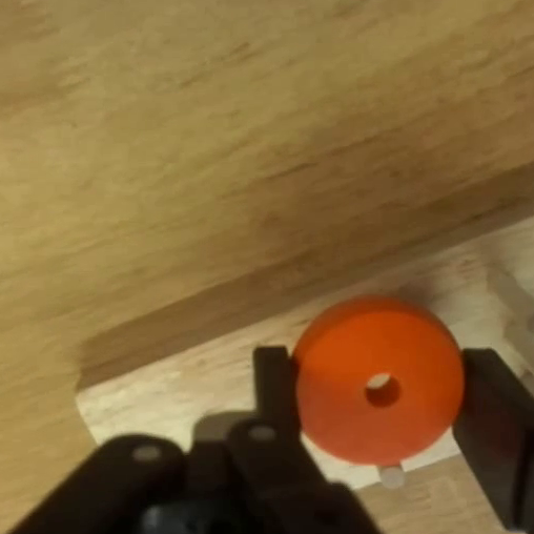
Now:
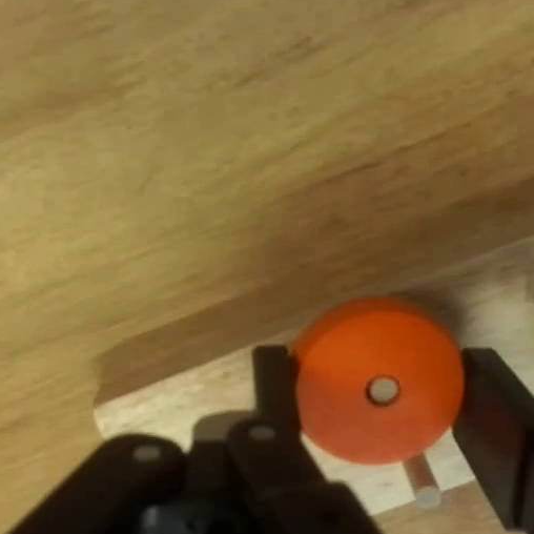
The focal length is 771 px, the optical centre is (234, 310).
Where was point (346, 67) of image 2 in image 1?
[283, 72]
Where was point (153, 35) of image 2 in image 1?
[98, 37]
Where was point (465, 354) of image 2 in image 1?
on the gripper
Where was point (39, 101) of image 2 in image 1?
out of view
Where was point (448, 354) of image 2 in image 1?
on the gripper
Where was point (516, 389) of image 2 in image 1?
on the gripper
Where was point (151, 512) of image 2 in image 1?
on the gripper
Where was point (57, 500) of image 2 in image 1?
on the gripper
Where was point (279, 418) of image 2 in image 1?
on the gripper
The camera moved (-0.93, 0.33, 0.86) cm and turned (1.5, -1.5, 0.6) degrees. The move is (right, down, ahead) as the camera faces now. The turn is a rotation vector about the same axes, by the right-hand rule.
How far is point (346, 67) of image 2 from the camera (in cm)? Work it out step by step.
In image 1: (283, 72)
Lens distortion: small
Corrected for the turn = (283, 72) rotated by (-1.5, 1.5, -0.6) degrees = (300, 93)
Parallax in x = 300 - 346 = -46 px
Pixels from centre = 300 - 234 = 66 px
Depth = (focal length * move right - pixels from centre * move ahead) / parallax = (771 * (-0.93) - 66 * 0.86) / (-46) = (-717.03 - 56.76) / (-46) = -773.79 / (-46) = 16.8 cm
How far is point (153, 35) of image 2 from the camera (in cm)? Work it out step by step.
In image 1: (98, 37)
Lens distortion: small
Corrected for the turn = (98, 37) rotated by (-1.5, 1.5, -0.6) degrees = (117, 62)
Parallax in x = 117 - 153 = -36 px
Pixels from centre = 117 - 234 = -117 px
Depth = (focal length * move right - pixels from centre * move ahead) / parallax = (771 * (-0.93) - (-117) * 0.86) / (-36) = (-717.03 - (-100.62)) / (-36) = -616.41 / (-36) = 17.1 cm
